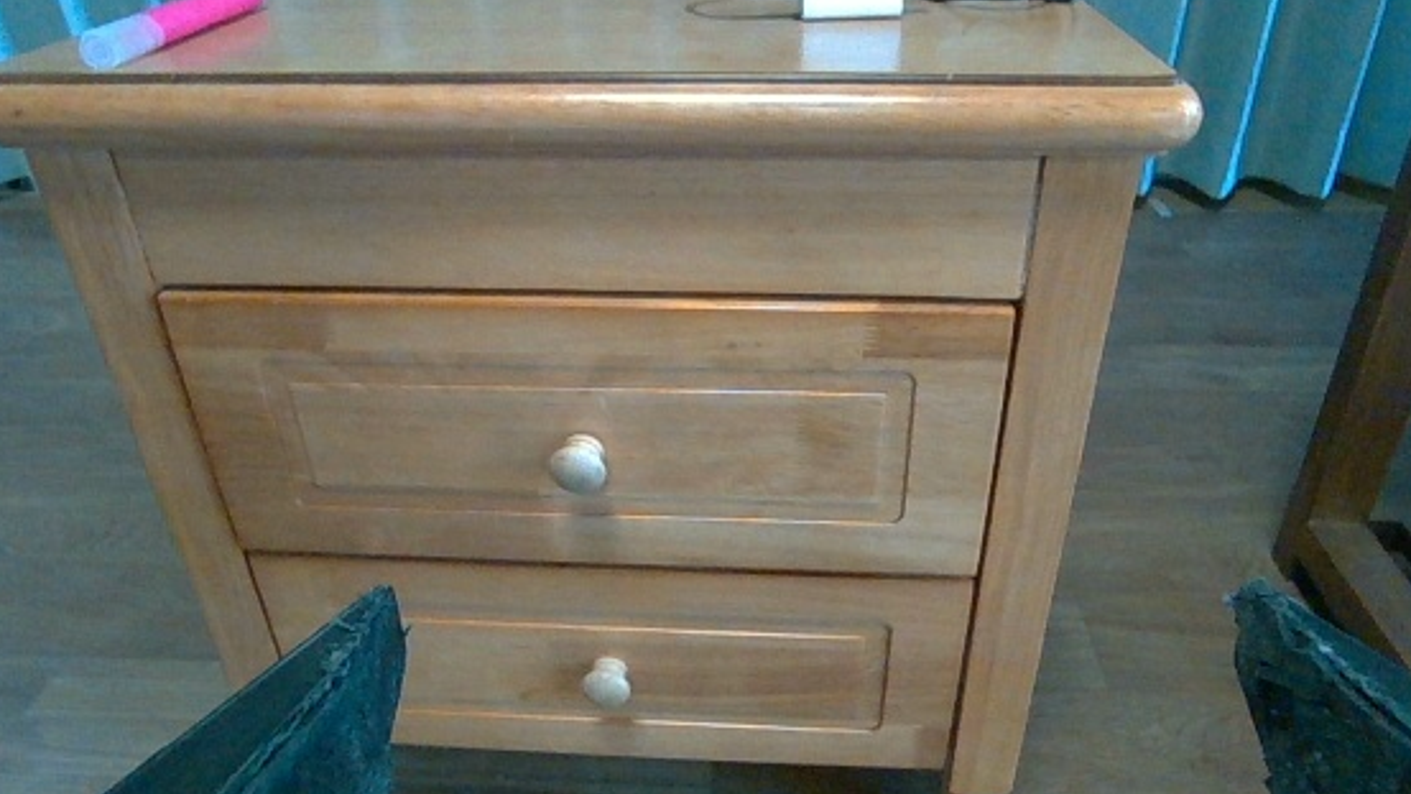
**If someone named the wrong side of the knob at x=577, y=468 for the pink marker at x=141, y=34 from the camera's view, which side would a correction say: left or right?**
left

**If the arm picks up objects in order from the left of the image to the right, which does it grab first, the dresser at x=623, y=315 or the pink marker at x=141, y=34?**
the pink marker

